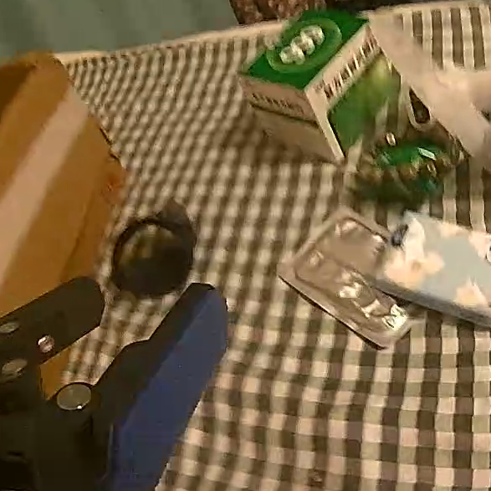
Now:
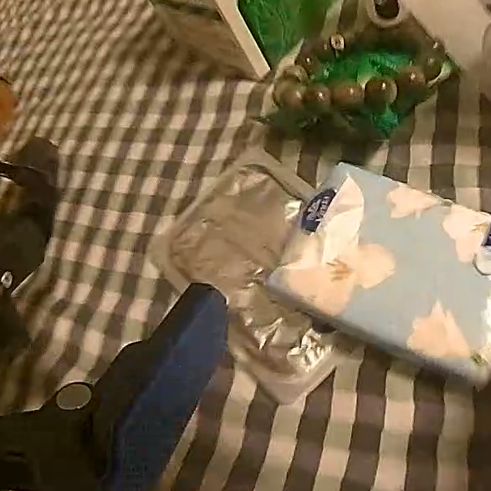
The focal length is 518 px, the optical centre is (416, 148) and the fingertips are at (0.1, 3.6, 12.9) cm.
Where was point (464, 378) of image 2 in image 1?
[485, 318]
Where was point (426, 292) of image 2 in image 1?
[462, 275]
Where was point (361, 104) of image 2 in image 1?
[416, 178]
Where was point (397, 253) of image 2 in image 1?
[445, 256]
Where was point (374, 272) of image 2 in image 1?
[434, 266]
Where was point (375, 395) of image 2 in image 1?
[435, 337]
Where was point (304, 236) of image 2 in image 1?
[394, 250]
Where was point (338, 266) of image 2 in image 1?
[414, 264]
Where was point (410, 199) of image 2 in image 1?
[448, 228]
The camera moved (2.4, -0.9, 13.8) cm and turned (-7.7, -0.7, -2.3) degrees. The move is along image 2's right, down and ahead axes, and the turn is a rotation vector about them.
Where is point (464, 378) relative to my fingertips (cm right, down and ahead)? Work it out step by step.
In image 1: (485, 318)
Lens distortion: large, but it mostly cancels out here
With the camera's turn undone = (485, 318) rotated by (7.7, 0.7, 2.3) degrees = (484, 247)
Disparity in y = 247 - 378 = -131 px
Pixels from centre = 247 - 148 = 99 px
Depth = (focal length * move down - pixels from centre * move ahead) / disparity = (518 * (-0.9) - 99 * 13.8) / (-131) = (-466.2 - 1366.2) / (-131) = -1832.4 / (-131) = 14.0 cm
Right of the camera: about 1.4 cm
Down from the camera: about 6.7 cm
Offset = (right, down, depth) - fingertips = (1.4, 6.7, 14.0) - (0.1, 3.6, 12.9) = (1.3, 3.1, 1.1) cm
Is that point where the fingertips would close? no
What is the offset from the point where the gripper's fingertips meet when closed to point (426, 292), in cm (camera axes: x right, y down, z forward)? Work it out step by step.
In image 1: (462, 275)
Lens distortion: small
With the camera's turn undone = (462, 275) rotated by (7.7, 0.7, 2.3) degrees = (464, 205)
Disparity in y = 205 - 292 = -87 px
Pixels from centre = 205 - 148 = 57 px
Depth = (focal length * move down - pixels from centre * move ahead) / disparity = (518 * (-0.9) - 57 * 13.8) / (-87) = (-466.2 - 786.6) / (-87) = -1252.8 / (-87) = 14.4 cm
Right of the camera = (x - centre x) * depth / focal length = (426 - 416) * 14.4 / 518 = 0.3 cm
Down from the camera = (y - centre y) * depth / focal length = (292 - 148) * 14.4 / 518 = 4.0 cm
Offset = (right, down, depth) - fingertips = (0.3, 4.0, 14.4) - (0.1, 3.6, 12.9) = (0.2, 0.4, 1.5) cm
Is that point where the fingertips would close? maybe
